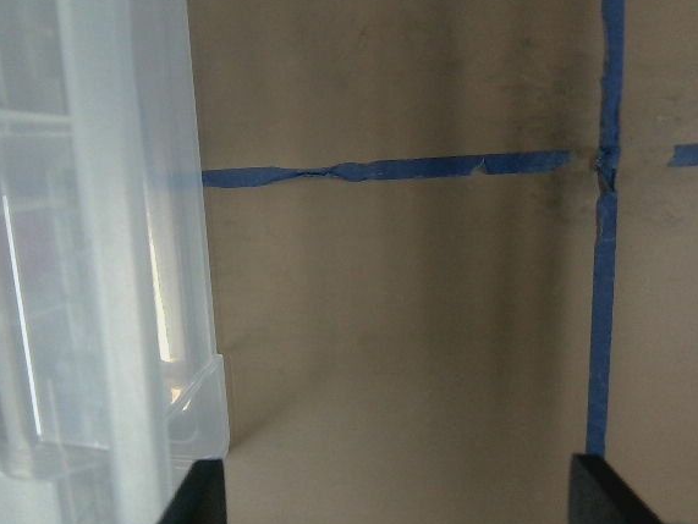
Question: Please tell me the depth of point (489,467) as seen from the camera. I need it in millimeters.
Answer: 321

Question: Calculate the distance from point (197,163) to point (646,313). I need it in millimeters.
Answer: 247

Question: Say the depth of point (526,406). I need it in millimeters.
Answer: 308

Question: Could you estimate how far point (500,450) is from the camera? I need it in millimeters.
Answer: 317

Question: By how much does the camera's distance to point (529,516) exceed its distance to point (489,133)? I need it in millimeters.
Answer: 47

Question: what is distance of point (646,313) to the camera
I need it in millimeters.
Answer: 285

